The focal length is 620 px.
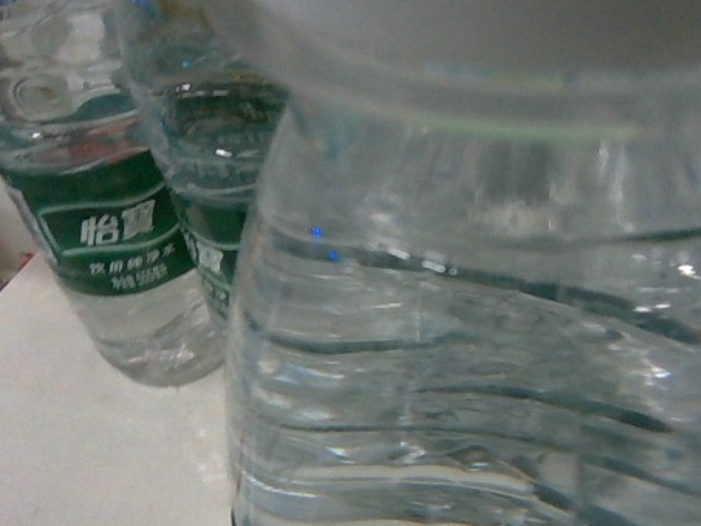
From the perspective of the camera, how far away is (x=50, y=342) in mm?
305

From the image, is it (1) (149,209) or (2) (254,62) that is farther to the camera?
(1) (149,209)

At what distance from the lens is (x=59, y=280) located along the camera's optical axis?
235 mm

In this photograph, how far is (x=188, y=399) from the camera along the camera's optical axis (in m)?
0.27

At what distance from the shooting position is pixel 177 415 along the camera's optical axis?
267 millimetres

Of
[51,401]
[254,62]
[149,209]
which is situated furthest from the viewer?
[51,401]

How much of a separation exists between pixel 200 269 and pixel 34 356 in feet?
0.46

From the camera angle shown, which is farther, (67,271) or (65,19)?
(67,271)

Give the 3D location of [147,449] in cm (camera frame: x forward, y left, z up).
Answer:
(25.7, 8.2, -7.6)

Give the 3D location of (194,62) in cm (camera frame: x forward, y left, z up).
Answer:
(16.4, 4.0, 5.1)

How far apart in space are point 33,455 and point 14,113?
14.5cm

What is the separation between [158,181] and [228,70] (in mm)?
61

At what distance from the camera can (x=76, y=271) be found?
225 millimetres

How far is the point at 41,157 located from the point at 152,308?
2.75 inches

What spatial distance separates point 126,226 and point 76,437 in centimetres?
10.7

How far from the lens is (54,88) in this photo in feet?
0.60

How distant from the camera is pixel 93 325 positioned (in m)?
0.25

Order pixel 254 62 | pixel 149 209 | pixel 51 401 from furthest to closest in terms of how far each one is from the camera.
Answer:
1. pixel 51 401
2. pixel 149 209
3. pixel 254 62

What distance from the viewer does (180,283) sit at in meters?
0.24

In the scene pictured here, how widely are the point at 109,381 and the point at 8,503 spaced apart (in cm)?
6.0

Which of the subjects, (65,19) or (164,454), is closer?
(65,19)

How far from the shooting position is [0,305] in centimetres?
32.7

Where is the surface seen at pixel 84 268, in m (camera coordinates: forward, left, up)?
(0.223, 0.091, -0.002)
